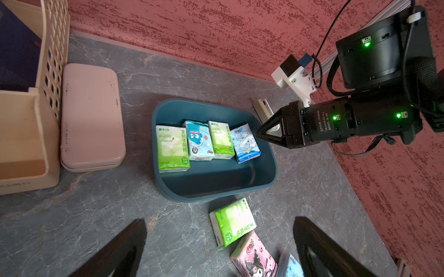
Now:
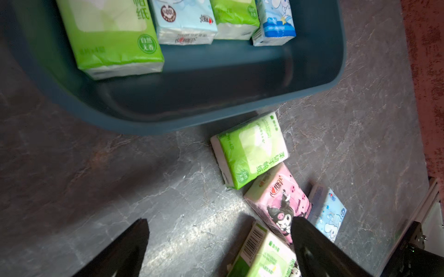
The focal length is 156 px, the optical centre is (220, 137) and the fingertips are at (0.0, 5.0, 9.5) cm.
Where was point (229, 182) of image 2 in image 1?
[220, 242]
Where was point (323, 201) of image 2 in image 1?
[287, 264]
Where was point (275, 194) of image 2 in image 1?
[250, 252]
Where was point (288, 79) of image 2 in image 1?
[252, 179]
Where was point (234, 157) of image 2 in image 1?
[223, 224]
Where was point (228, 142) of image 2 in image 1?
[219, 214]
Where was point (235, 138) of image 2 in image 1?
[223, 212]
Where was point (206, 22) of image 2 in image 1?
[210, 153]
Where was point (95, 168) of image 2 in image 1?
[149, 229]
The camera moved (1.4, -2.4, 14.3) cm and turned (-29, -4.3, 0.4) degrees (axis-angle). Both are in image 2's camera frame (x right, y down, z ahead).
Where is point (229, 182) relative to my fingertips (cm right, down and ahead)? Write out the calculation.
In image 1: (220, 242)
Lens distortion: small, but non-square pixels can throw off triangulation
Depth: about 15.3 cm
Right of the camera: about 0.9 cm
Down from the camera: about 4.1 cm
Offset = (right, down, depth) - fingertips = (0.9, 4.1, 15.3) - (0.0, 5.0, 9.5) = (0.9, -0.9, 5.8) cm
Between the fingers? no
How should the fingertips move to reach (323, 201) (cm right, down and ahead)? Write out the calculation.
In image 1: (287, 264)
Lens distortion: small
Corrected for the turn = (287, 264) rotated by (29, 4.3, -0.4) degrees = (286, 166)
Parallax in x = 286 - 323 = -37 px
Pixels from centre = 286 - 220 = 66 px
Depth = (focal length * move right - pixels from centre * move ahead) / parallax = (156 * 1.4 - 66 * 14.3) / (-37) = (218.4 - 943.8) / (-37) = -725.4 / (-37) = 19.6 cm
Right of the camera: about 13.0 cm
Down from the camera: about 7.6 cm
Offset = (right, down, depth) - fingertips = (13.0, 7.6, 19.6) - (0.0, 5.0, 9.5) = (13.0, 2.6, 10.1) cm
Between the fingers? no
